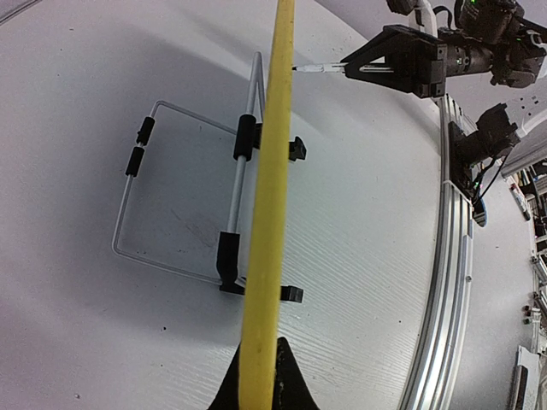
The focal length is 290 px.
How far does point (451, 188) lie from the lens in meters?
0.464

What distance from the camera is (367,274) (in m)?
0.320

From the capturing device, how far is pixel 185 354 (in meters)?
0.211

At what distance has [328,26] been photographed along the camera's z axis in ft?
1.669

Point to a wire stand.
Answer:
[180,201]

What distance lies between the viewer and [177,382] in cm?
19.9

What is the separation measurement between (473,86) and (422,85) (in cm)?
49.6

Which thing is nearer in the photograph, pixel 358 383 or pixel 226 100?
pixel 358 383

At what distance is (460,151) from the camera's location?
507 mm

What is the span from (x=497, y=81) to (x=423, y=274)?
0.936ft

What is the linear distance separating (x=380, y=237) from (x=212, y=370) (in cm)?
25.4

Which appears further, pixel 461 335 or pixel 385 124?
pixel 385 124

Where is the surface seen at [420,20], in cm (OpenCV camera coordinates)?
(16.7, -19.4, 24.5)

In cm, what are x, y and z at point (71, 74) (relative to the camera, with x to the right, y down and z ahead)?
(-21.5, -13.8, 25.1)

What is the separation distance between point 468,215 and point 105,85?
2.008 feet

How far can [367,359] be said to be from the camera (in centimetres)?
27.9

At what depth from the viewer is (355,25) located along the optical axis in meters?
0.571

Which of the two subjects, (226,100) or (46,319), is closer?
(46,319)
